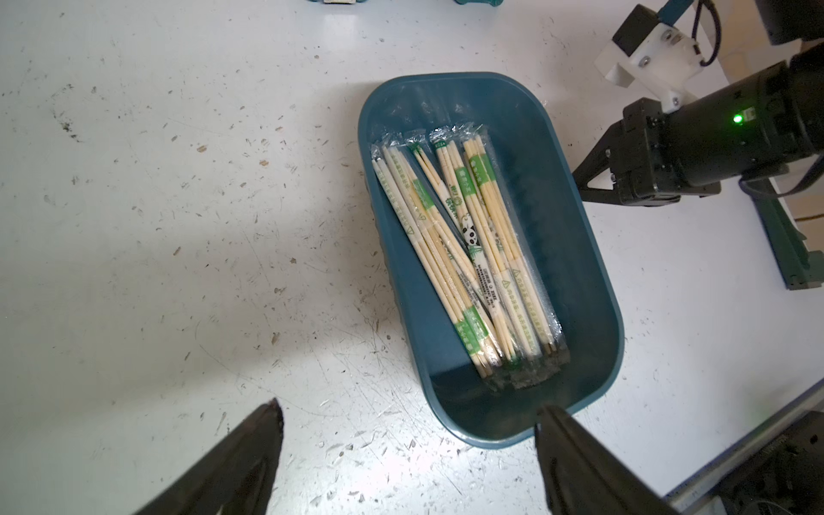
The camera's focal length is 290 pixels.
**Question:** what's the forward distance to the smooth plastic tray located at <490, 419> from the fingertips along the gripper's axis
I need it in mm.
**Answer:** Looks like 68mm.

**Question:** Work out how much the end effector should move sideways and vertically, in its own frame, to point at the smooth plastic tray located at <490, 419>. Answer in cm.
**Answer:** Move the gripper 5.5cm right and 9.7cm down.

